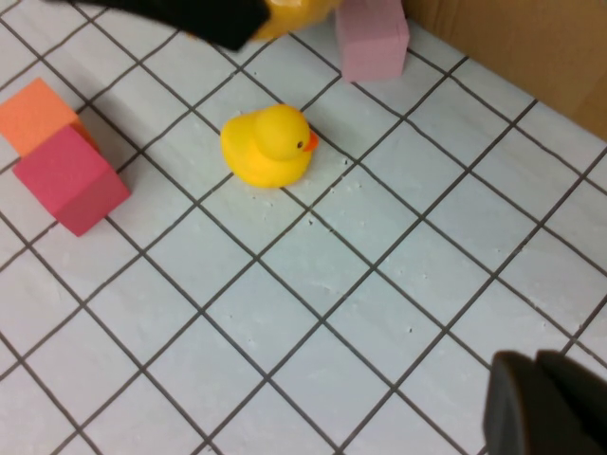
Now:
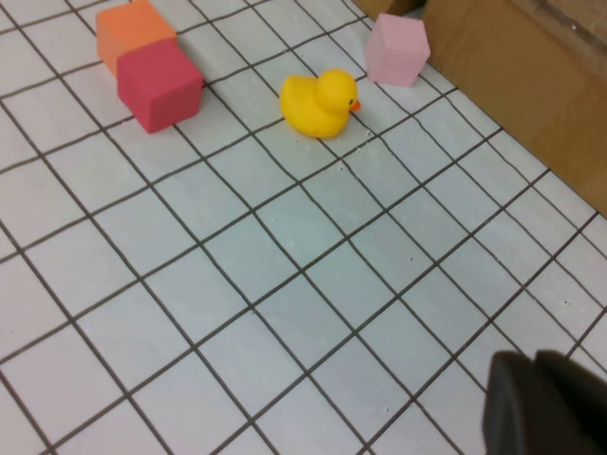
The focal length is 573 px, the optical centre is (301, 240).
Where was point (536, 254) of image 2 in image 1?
[592, 284]
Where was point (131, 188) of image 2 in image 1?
[63, 313]
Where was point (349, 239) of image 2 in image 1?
[325, 321]
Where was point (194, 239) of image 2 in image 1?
[136, 364]
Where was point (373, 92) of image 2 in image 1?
[350, 98]
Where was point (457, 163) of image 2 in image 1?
[472, 171]
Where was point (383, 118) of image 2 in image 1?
[365, 132]
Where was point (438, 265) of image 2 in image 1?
[448, 332]
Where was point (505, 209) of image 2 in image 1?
[545, 225]
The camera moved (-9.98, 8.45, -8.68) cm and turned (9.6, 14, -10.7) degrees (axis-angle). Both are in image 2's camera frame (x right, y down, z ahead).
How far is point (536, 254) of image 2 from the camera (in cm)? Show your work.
In image 1: (592, 284)
Lens distortion: small
Without the rotation = (592, 284) rotated by (-9.6, -14, 10.7) degrees = (419, 413)
Disparity in y = 413 - 254 = 159 px
Pixels from centre = 413 - 240 = 173 px
Depth = (focal length * move down - pixels from centre * move ahead) / disparity = (573 * 8.45 - 173 * (-8.68)) / 159 = (4841.85 - (-1501.64)) / 159 = 6343.49 / 159 = 39.9 cm
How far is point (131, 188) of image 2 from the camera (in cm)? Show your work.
In image 1: (63, 313)
Lens distortion: small
Without the rotation = (63, 313) rotated by (-9.6, -14, 10.7) degrees = (-157, 363)
Disparity in x = -157 - 131 = -288 px
Pixels from centre = -157 - 301 = -458 px
Depth = (focal length * move right - pixels from centre * move ahead) / disparity = (573 * (-9.98) - (-458) * (-8.68)) / (-288) = (-5718.54 - 3975.44) / (-288) = -9693.98 / (-288) = 33.7 cm
